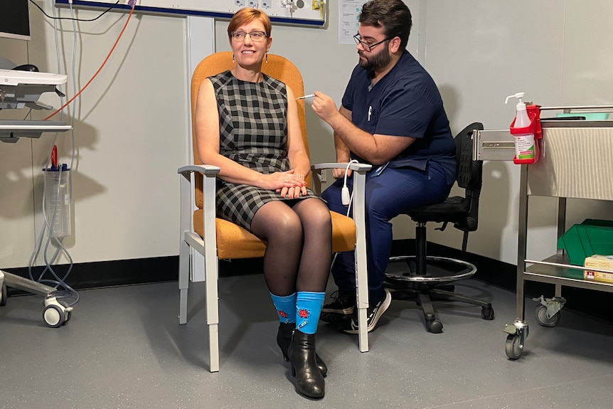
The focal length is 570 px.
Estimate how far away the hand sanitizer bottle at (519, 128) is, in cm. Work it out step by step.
Endpoints: (516, 93), (527, 164)
Actual size ≈ 21.3 cm
Size in the image = √((527 − 516)² + (164 − 93)²) = 72 px
Depth = focal length × actual size / size in the image = 570 × 21.3 / 72 = 168.6 cm
